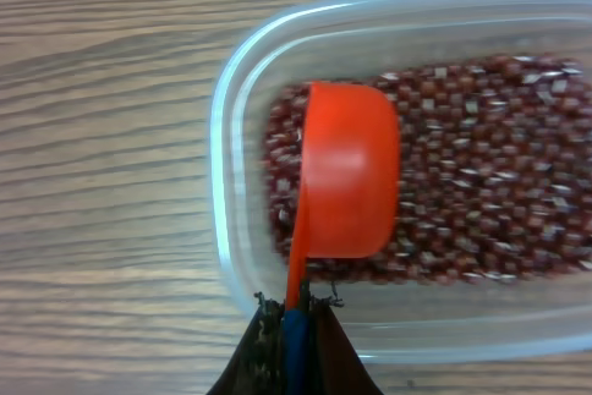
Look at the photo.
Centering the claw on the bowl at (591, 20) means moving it nine centimetres to the right and six centimetres up.
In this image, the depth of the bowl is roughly thirteen centimetres.
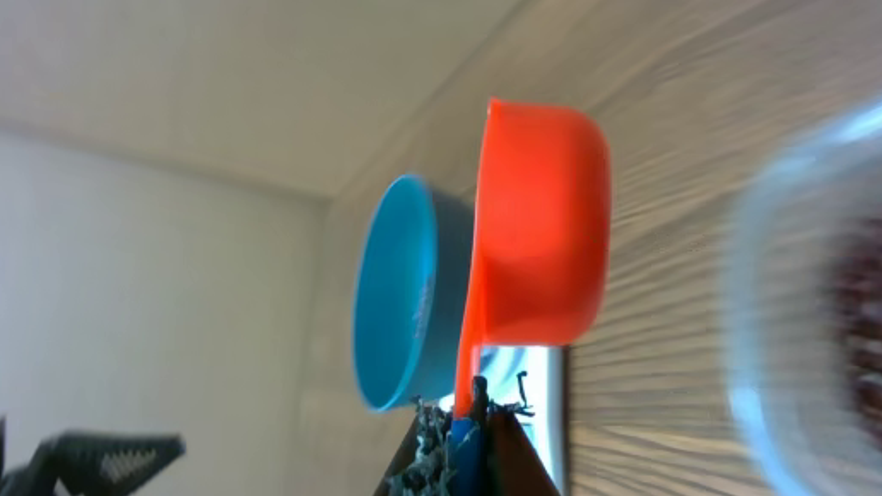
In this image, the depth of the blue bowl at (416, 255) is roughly forty-seven centimetres.
